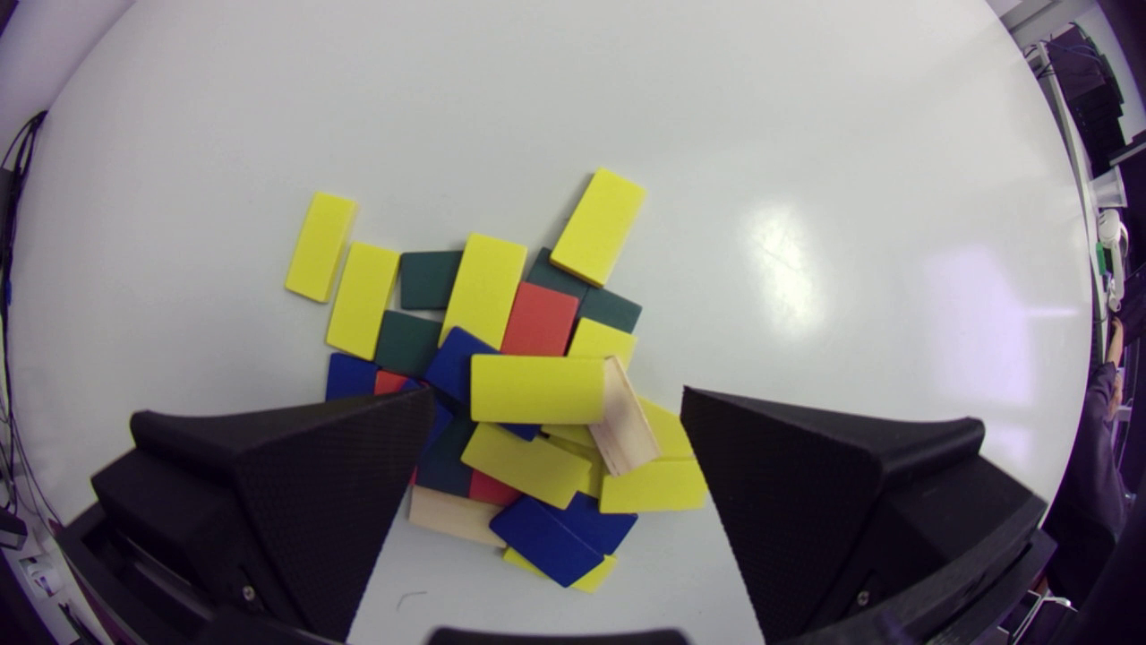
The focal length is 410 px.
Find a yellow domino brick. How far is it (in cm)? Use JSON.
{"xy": [594, 234], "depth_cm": 14.0}
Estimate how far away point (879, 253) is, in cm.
15.5
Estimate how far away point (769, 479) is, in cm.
6.4
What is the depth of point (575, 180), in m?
0.151
